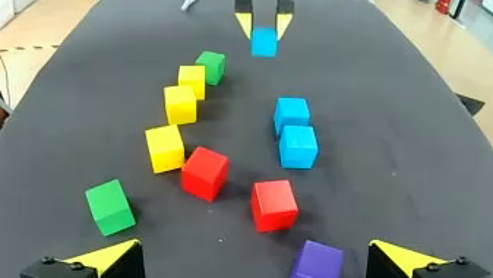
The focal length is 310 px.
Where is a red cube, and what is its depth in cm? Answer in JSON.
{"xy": [275, 209], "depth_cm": 23.2}
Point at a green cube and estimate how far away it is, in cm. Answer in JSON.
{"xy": [113, 214], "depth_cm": 20.6}
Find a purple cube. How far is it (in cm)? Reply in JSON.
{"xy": [318, 271], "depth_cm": 19.8}
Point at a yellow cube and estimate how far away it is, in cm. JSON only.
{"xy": [164, 141], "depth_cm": 26.5}
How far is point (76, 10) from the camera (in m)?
2.259
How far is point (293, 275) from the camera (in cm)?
20.9
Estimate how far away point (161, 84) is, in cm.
37.1
